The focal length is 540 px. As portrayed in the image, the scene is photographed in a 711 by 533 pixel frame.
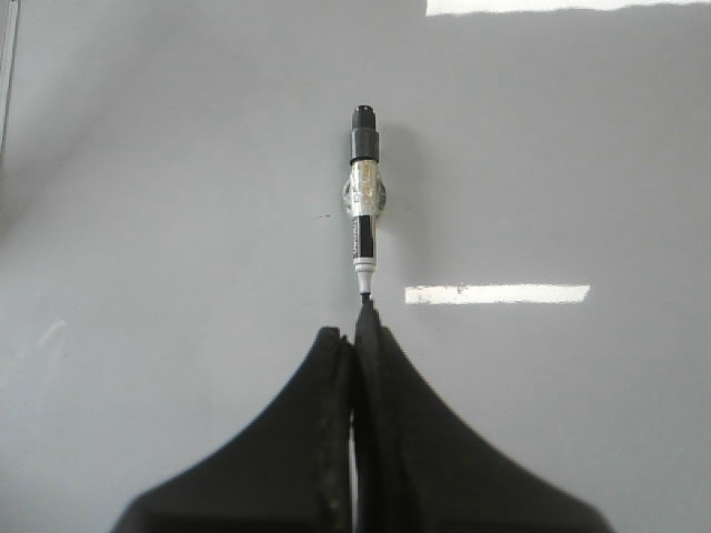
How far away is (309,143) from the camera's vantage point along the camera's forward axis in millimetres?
390

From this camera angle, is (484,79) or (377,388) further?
(484,79)

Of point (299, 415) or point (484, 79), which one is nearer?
point (299, 415)

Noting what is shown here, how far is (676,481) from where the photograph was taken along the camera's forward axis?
1.135 feet

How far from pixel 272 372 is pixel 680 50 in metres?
0.370

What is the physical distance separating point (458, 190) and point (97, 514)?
31.7cm

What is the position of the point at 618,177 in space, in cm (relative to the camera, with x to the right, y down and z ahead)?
(18.2, -4.5, 38.2)

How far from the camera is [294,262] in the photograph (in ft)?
1.231

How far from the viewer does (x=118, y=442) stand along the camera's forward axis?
1.169 feet

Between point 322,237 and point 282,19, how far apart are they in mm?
167

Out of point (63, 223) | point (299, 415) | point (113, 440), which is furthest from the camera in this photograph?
point (63, 223)

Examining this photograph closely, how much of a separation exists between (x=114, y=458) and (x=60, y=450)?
36 millimetres

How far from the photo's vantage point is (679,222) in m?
0.375

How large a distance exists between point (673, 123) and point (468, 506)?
0.408m

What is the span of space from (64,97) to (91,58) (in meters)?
0.035

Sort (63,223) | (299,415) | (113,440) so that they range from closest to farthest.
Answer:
(299,415) < (113,440) < (63,223)

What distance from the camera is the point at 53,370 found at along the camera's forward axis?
0.364 m

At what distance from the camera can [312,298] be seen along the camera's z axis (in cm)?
37.1

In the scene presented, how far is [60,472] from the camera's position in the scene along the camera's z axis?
13.91 inches

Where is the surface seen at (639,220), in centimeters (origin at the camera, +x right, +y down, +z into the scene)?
(19.4, -1.5, 37.6)

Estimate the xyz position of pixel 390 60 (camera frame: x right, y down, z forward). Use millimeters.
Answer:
(25, -133, 400)

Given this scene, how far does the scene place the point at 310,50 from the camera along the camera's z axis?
0.402m

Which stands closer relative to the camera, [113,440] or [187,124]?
[113,440]
